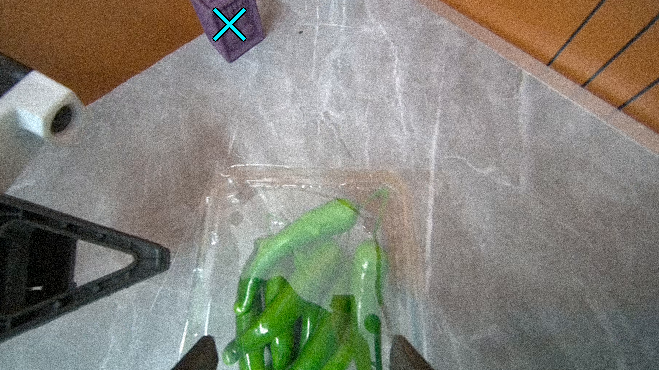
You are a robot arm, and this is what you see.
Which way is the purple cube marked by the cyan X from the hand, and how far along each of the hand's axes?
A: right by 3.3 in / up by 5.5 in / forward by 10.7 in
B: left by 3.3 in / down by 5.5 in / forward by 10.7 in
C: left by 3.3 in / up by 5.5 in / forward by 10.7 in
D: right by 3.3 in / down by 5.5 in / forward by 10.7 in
C: left by 3.3 in / up by 5.5 in / forward by 10.7 in
